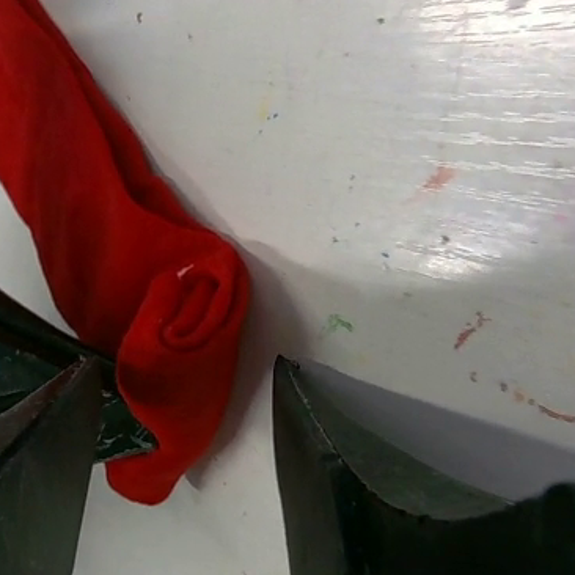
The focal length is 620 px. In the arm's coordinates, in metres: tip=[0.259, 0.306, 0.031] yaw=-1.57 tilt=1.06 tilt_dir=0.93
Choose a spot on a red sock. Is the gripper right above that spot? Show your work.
Red sock: pixel (150, 288)
Going straight down, the gripper lands at: (210, 370)
Offset right in the picture: about -0.020 m
Offset up in the picture: about 0.017 m
Picture right, in the arm's axes = (cos(yaw), sin(yaw)) = (cos(-1.57), sin(-1.57)) = (0.001, -1.000)
Picture up, in the arm's axes = (-sin(yaw), cos(yaw)) = (1.000, 0.001)
Move = offset right * picture right + offset up * picture up = -0.020 * (0.001, -1.000) + 0.017 * (1.000, 0.001) = (0.017, 0.020) m
Target = tip + move = (0.259, 0.306) + (0.017, 0.020) = (0.276, 0.326) m
Length of the move = sqrt(0.017^2 + 0.020^2) = 0.026 m
Lined up (within 0.02 m)? 0.026 >= 0.02, so no
